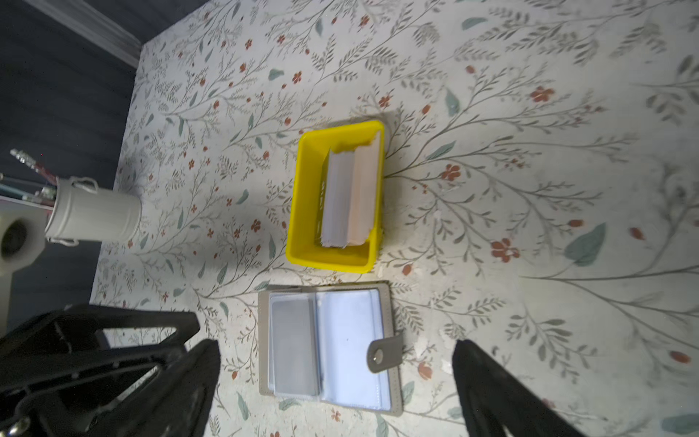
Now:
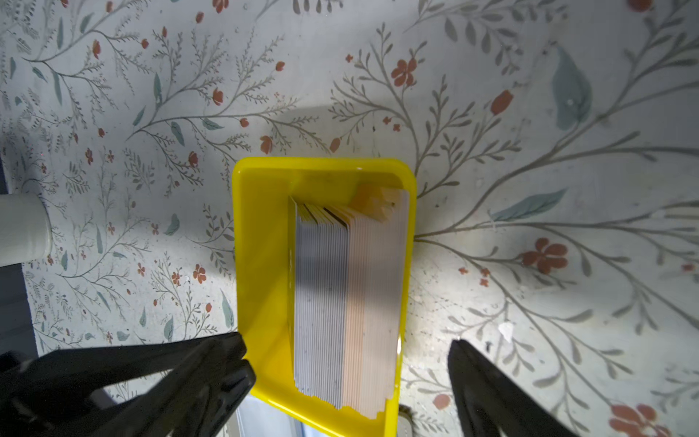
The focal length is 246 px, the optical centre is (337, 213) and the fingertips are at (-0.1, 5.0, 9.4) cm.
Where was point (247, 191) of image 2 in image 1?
[306, 148]
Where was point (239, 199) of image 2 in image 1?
[301, 153]
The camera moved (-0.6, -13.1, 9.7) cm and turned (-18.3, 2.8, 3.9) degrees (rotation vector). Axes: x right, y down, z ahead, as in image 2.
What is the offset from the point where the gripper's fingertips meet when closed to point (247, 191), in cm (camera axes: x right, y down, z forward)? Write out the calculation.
Same point in image 1: (306, 148)
Lens distortion: small
With the camera's turn undone = (306, 148) rotated by (18.3, -2.8, -3.9) degrees = (280, 55)
Shift in y = 55 - 191 = -136 px
Pixels from centre = 55 - 213 = -158 px
Depth = (focal length · move down - pixels from centre · move ahead) / shift = (246 · (-13.1) - (-158) · 9.7) / (-136) = (-3222.6 - (-1532.6)) / (-136) = -1690 / (-136) = 12.4 cm
Right of the camera = (x - centre x) · depth / focal length = (247 - 337) · 12.4 / 246 = -4.5 cm
Down from the camera = (y - centre y) · depth / focal length = (191 - 213) · 12.4 / 246 = -1.1 cm
Offset = (right, down, depth) - fingertips = (-4.5, -1.1, 12.4) - (-0.1, 5.0, 9.4) = (-4.4, -6.1, 3.0) cm
Between the fingers? no
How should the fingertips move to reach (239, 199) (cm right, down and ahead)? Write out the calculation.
Same point in image 1: (301, 153)
Lens distortion: small
With the camera's turn undone = (301, 153) rotated by (18.3, -2.8, -3.9) degrees = (275, 62)
Shift in y = 62 - 199 = -137 px
Pixels from centre = 62 - 213 = -151 px
Depth = (focal length · move down - pixels from centre · move ahead) / shift = (246 · (-13.1) - (-151) · 9.7) / (-137) = (-3222.6 - (-1464.7)) / (-137) = -1757.9 / (-137) = 12.8 cm
Right of the camera = (x - centre x) · depth / focal length = (239 - 337) · 12.8 / 246 = -5.1 cm
Down from the camera = (y - centre y) · depth / focal length = (199 - 213) · 12.8 / 246 = -0.7 cm
Offset = (right, down, depth) - fingertips = (-5.1, -0.7, 12.8) - (-0.1, 5.0, 9.4) = (-5.0, -5.7, 3.4) cm
Between the fingers? no
